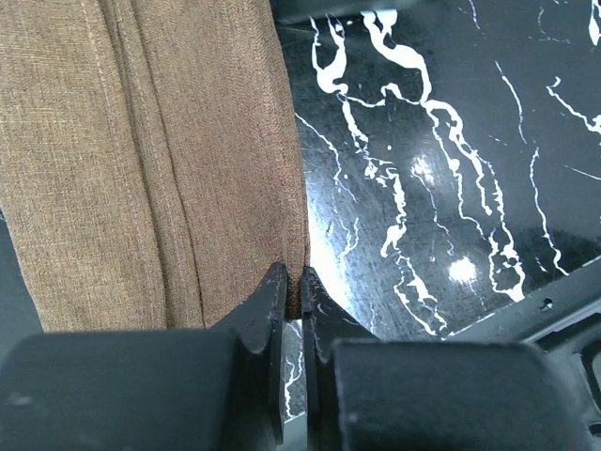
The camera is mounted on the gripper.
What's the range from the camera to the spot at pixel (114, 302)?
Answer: 17.3 centimetres
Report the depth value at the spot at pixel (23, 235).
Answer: 16.5 centimetres
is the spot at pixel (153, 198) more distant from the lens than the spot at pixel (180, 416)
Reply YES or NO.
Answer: YES
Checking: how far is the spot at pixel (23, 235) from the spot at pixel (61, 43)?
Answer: 8.9 centimetres
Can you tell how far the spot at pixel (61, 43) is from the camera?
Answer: 16.5 centimetres
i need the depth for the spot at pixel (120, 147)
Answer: 17.0 centimetres
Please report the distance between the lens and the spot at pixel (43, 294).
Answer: 16.8 centimetres
